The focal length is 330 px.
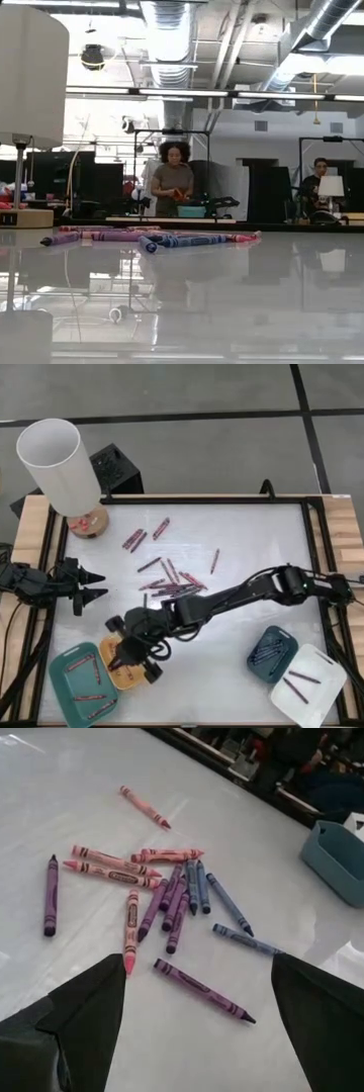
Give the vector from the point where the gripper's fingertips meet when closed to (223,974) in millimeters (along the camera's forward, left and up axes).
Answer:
(159, -29, -33)

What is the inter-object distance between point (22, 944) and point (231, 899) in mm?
210

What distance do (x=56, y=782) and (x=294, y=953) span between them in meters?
0.316

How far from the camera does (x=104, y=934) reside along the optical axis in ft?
0.783

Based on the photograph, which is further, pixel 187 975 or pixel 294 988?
pixel 187 975

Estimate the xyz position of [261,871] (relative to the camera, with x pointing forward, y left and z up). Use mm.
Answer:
(443, -106, 52)

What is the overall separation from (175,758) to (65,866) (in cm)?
42.9

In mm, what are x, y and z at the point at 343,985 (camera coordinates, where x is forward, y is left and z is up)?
(82, -40, -19)

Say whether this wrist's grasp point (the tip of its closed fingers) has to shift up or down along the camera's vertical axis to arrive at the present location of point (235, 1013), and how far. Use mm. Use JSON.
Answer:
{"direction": "down", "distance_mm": 56}

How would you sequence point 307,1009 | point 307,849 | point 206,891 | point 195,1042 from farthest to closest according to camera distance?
point 307,849 → point 206,891 → point 195,1042 → point 307,1009

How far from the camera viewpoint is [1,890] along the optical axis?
0.728 feet

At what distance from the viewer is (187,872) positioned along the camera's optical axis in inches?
13.36

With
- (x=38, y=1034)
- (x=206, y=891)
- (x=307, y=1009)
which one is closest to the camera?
(x=38, y=1034)

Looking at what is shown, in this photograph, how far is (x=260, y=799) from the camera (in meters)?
0.678

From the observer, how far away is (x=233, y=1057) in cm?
21.7

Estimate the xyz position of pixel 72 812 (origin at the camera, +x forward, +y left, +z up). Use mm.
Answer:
(328, 112, 99)

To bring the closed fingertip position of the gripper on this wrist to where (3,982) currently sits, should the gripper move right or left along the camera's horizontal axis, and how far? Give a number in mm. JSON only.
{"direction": "left", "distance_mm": 106}

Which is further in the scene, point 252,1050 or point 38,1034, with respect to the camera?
point 252,1050

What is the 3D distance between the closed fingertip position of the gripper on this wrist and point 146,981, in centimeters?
12.5

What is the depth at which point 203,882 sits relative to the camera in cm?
33.5

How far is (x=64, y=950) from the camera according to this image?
0.213 metres

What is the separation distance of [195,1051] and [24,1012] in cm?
16.2

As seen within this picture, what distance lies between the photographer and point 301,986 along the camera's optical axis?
0.088 metres

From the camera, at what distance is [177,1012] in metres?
0.221

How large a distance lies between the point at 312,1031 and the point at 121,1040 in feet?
0.440

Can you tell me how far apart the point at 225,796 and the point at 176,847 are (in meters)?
0.286

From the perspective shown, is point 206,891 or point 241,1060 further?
point 206,891
